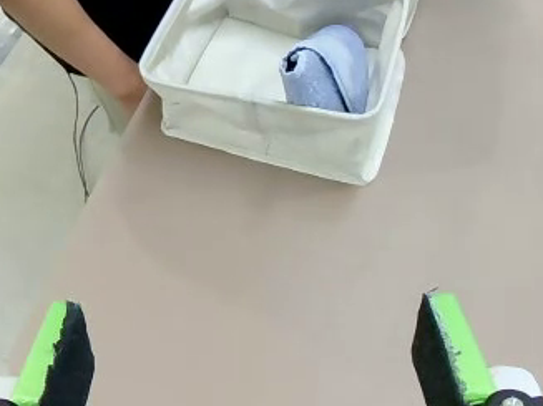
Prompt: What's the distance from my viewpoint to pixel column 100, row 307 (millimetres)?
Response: It's roughly 665 mm from the lens.

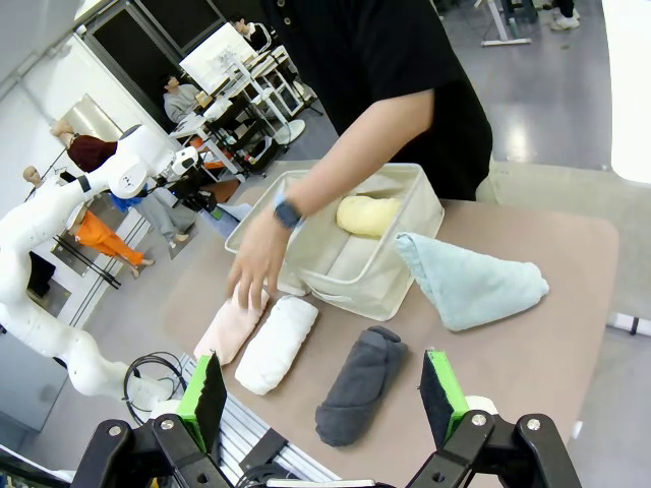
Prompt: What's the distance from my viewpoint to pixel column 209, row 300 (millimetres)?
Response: It's roughly 1032 mm from the lens.

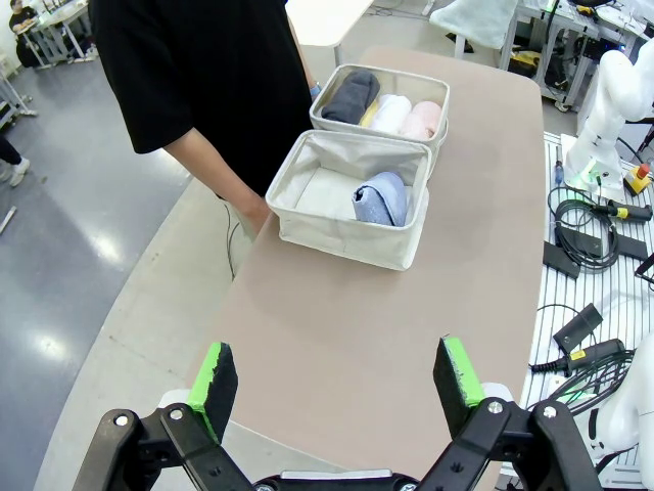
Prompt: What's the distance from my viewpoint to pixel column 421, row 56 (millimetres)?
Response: It's roughly 1075 mm from the lens.

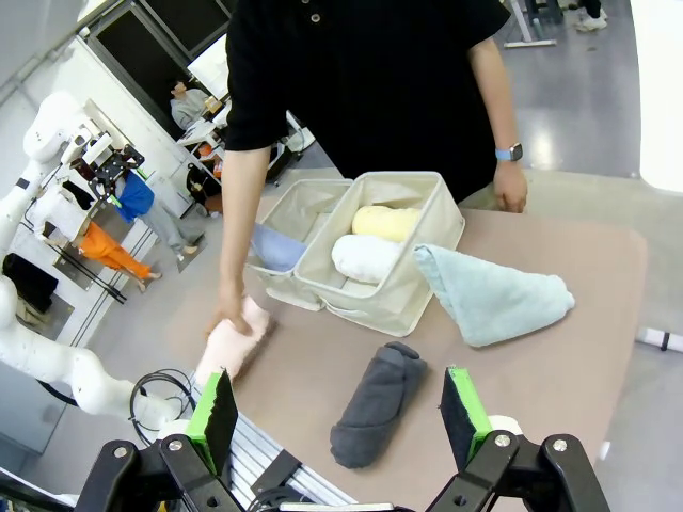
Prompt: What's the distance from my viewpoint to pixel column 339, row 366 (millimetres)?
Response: It's roughly 720 mm from the lens.

